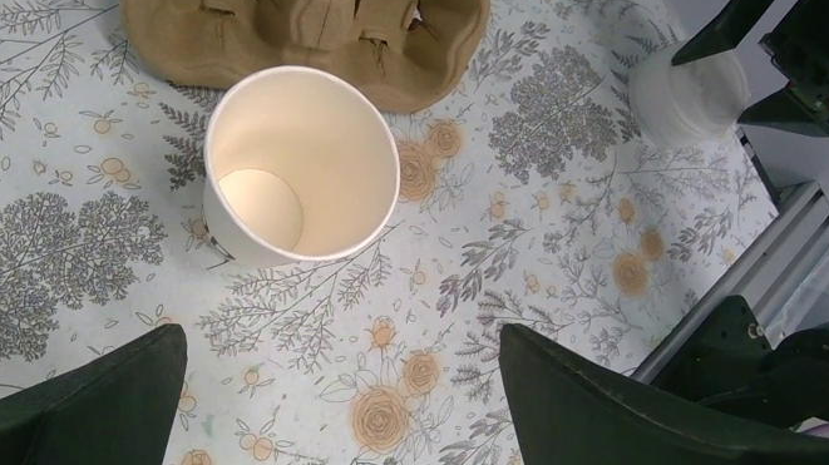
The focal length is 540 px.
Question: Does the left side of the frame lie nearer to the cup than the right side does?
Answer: no

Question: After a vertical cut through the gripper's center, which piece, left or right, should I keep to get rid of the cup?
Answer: left

